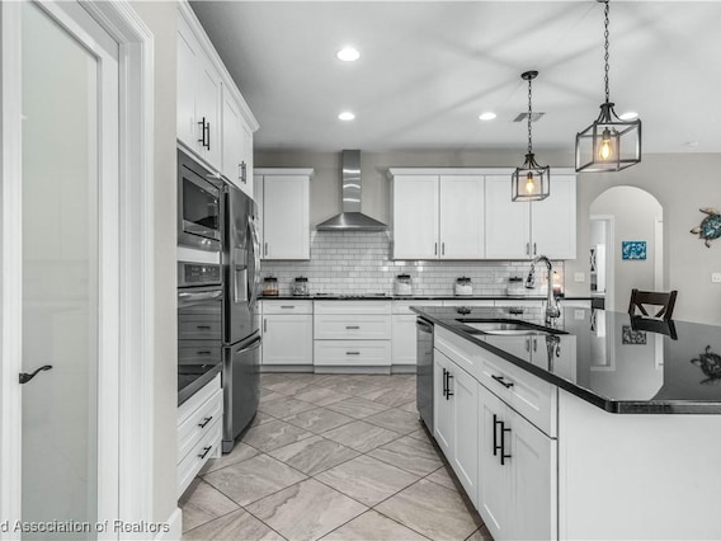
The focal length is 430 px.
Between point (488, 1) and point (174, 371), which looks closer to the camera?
point (174, 371)

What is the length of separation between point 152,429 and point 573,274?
5386 millimetres

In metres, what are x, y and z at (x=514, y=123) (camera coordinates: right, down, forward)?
(1.61, -1.53, 4.54)

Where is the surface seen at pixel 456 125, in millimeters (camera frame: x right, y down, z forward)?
(1003, -1529, 4539)

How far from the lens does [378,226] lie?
5161 millimetres

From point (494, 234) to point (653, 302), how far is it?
2.10 metres

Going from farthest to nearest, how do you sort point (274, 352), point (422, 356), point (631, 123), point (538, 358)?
point (274, 352) → point (422, 356) → point (631, 123) → point (538, 358)

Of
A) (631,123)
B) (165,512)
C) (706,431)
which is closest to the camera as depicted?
(706,431)

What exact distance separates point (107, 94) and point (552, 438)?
1.84m

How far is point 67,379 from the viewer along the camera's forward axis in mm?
1316

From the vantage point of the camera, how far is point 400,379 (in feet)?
15.8

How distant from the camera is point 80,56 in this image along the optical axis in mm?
1377

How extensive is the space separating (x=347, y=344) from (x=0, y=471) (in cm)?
411

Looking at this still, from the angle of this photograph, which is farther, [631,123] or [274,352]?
[274,352]

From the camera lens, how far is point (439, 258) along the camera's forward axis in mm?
5265

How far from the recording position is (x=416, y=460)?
8.63 feet

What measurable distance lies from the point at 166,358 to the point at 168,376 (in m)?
0.08

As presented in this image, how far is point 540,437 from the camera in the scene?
1.31 meters

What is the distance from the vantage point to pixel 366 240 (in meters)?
5.58

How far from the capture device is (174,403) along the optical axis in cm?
183

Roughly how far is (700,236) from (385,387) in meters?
4.62

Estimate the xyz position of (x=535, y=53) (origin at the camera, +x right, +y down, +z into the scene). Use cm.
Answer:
(122, -152, 304)

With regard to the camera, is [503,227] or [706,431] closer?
[706,431]
